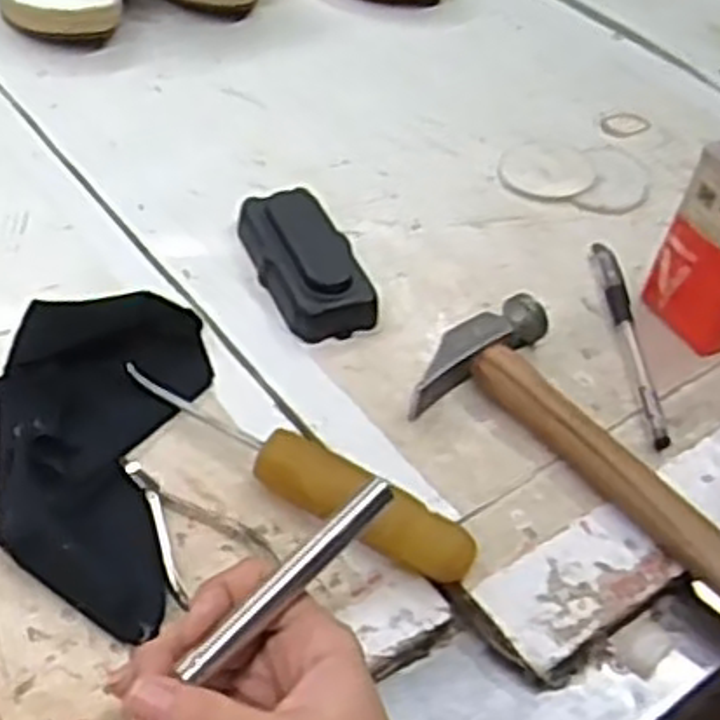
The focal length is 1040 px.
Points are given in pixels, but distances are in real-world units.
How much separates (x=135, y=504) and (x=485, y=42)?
1.592ft

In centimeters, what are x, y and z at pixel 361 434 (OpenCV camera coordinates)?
(0.0, 3.7, 51.6)

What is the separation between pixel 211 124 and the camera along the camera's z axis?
0.689 metres

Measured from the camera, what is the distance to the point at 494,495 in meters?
0.497

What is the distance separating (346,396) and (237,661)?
6.91 inches

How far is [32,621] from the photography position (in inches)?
16.62

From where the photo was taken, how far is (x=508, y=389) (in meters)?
0.531

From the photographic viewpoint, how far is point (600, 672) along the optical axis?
0.459 meters

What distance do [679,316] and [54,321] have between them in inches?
12.95

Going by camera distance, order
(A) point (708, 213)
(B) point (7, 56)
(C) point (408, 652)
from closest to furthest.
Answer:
(C) point (408, 652), (A) point (708, 213), (B) point (7, 56)

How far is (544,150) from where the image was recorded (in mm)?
689

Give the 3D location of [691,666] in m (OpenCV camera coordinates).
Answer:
(0.141, 0.131, 0.464)

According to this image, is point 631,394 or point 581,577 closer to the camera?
point 581,577

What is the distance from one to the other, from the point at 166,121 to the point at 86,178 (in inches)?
3.23

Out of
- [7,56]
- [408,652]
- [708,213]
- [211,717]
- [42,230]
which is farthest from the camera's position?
[7,56]

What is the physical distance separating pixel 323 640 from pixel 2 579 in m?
0.149

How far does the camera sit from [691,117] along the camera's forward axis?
72.8cm

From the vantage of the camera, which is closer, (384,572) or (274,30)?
(384,572)

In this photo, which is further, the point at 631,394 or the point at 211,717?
the point at 631,394

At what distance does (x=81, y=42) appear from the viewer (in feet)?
2.421

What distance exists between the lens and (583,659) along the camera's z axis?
0.456 meters

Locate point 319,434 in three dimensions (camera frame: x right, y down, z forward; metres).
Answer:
(-0.020, 0.037, 0.516)

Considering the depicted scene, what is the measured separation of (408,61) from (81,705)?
52.5 centimetres
